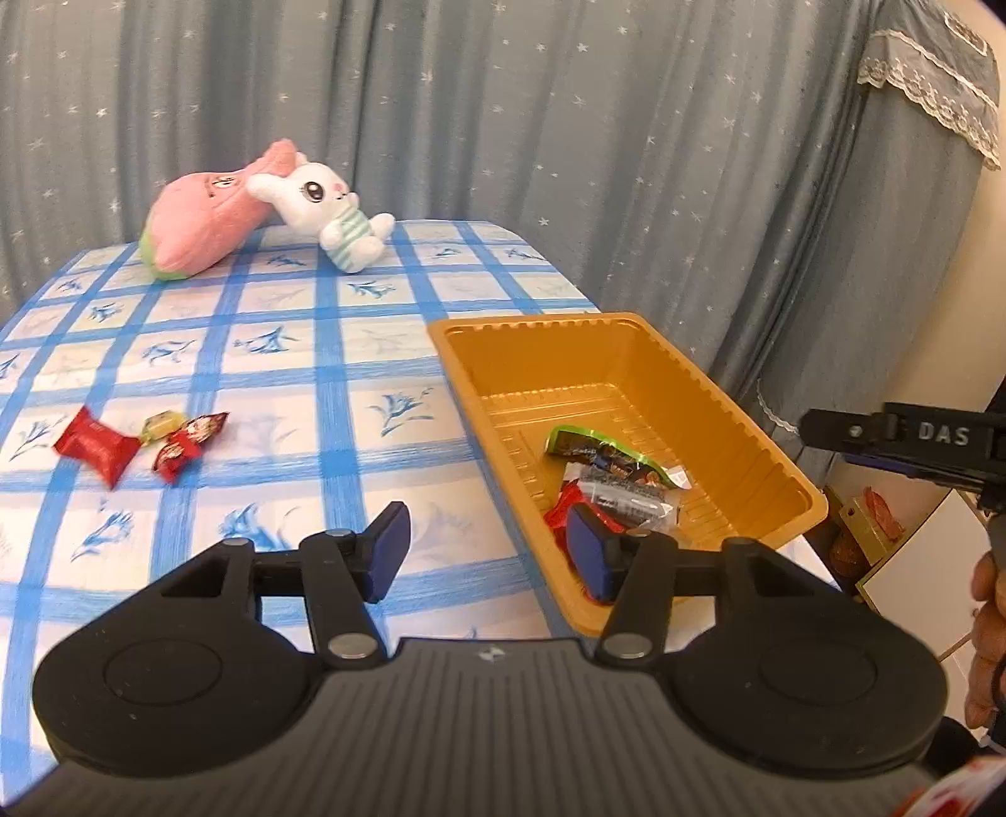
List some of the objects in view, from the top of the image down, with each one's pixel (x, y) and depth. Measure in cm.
gray star curtain: [722, 173], 90.9 cm
white rabbit plush toy: [313, 200], 47.1 cm
pink strawberry plush toy: [196, 220], 43.7 cm
orange plastic tray: [514, 379], 40.2 cm
yellow wrapped candy: [157, 427], 29.0 cm
red candy packet: [185, 445], 27.9 cm
green black snack packet: [586, 446], 32.3 cm
red candy packet: [108, 452], 24.9 cm
red candy packet: [571, 494], 27.4 cm

